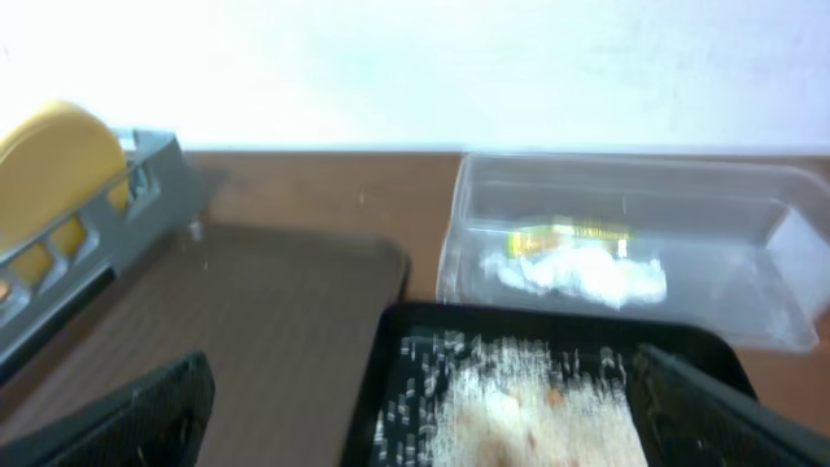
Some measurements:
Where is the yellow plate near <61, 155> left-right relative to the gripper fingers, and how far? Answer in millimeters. 325 mm left
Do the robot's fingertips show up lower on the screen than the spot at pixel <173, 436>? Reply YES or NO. NO
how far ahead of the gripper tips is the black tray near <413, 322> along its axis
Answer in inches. 9.3 in
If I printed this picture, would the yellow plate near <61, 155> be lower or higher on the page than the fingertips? higher
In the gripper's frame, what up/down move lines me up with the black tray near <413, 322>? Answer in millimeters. 158 mm down
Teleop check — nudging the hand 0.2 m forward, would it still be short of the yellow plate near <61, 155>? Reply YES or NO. YES
